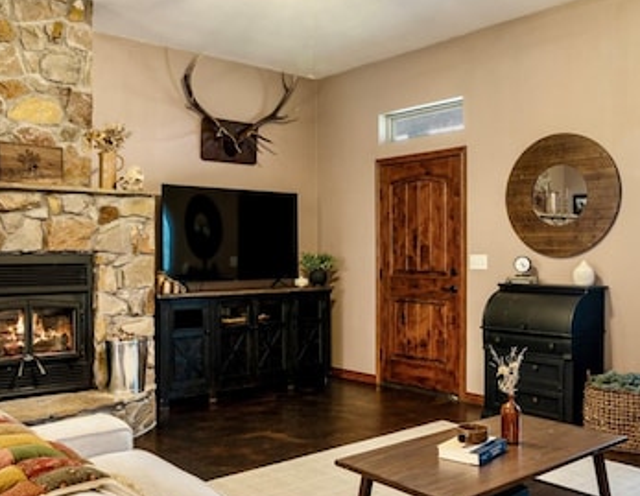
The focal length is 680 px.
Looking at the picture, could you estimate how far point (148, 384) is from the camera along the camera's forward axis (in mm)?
4941

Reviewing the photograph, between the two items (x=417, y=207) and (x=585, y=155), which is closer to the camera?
(x=585, y=155)

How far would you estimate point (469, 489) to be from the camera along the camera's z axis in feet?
6.83

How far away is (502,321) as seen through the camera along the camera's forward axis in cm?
463

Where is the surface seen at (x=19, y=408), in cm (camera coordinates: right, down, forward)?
(-182, 100, 446)

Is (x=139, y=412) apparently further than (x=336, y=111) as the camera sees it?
No

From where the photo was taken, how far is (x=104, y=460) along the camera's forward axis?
2432mm

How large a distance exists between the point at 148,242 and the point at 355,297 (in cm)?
214

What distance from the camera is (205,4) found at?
4969 millimetres

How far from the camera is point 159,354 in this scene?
17.8 feet

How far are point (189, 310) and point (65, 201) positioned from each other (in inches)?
50.6

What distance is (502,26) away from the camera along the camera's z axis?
5.08m

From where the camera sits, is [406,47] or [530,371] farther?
[406,47]

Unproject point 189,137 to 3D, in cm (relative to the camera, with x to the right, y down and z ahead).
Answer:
(-111, -96, 618)

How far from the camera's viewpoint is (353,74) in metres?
6.52

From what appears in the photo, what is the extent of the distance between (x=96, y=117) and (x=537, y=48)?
3.49m

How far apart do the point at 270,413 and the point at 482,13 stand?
334 centimetres

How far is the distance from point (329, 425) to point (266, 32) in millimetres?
3074

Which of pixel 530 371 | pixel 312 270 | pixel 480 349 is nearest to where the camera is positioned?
pixel 530 371

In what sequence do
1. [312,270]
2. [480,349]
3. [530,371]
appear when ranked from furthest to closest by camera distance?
[312,270], [480,349], [530,371]

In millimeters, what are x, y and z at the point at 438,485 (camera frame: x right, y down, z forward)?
(383, 772, 2131)

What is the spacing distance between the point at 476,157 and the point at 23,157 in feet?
10.5

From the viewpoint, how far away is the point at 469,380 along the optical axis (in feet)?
17.5
